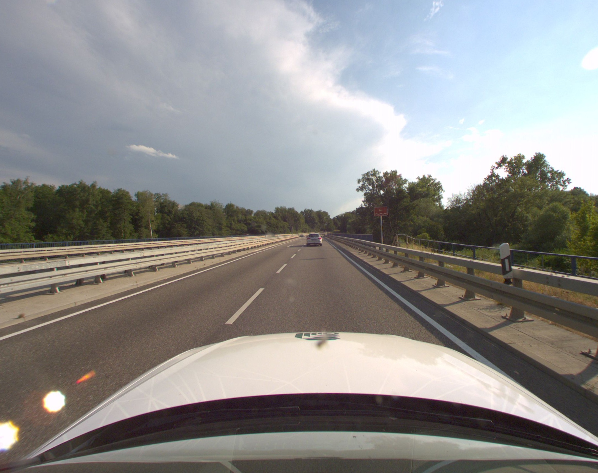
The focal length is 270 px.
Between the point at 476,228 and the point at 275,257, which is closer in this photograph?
the point at 275,257

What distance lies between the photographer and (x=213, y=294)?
6856 millimetres

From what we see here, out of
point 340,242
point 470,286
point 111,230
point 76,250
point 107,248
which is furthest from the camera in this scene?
point 111,230

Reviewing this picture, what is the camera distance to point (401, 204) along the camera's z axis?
60.1 meters

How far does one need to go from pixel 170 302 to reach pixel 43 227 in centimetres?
10404

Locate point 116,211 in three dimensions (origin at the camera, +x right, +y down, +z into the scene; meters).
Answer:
(-52.10, -7.11, 79.80)

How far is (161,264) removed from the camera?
1328 cm

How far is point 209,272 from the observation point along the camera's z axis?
430 inches

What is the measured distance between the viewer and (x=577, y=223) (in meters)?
14.7

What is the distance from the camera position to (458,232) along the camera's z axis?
67.3 metres

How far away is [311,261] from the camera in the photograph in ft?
46.3

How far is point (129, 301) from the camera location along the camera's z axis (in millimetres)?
6241

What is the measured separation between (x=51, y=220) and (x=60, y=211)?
12.2 feet

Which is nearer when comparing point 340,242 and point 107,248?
point 107,248

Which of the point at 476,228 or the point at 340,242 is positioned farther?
the point at 476,228

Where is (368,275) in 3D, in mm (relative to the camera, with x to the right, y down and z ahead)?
(2438, 1328, 9118)

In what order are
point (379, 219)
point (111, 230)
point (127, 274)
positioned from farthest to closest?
point (111, 230), point (379, 219), point (127, 274)

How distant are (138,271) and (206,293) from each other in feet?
19.1

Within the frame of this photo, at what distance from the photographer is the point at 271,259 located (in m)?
15.5

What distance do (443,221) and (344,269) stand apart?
220ft

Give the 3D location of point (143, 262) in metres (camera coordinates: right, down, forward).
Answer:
(-5.74, 0.95, 10.34)

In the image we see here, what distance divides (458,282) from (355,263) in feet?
24.8

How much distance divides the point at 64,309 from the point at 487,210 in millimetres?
77178
